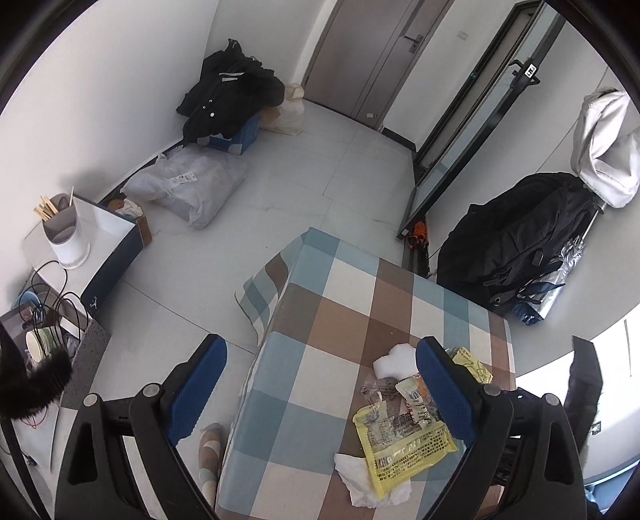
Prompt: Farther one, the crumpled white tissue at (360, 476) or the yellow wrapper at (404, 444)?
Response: The yellow wrapper

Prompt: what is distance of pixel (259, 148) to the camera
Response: 115.3 centimetres

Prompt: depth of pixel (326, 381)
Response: 22.9 centimetres

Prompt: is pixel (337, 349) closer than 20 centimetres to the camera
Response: Nope

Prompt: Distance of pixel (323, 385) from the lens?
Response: 22.6 centimetres

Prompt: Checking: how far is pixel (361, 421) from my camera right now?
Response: 20.8 centimetres

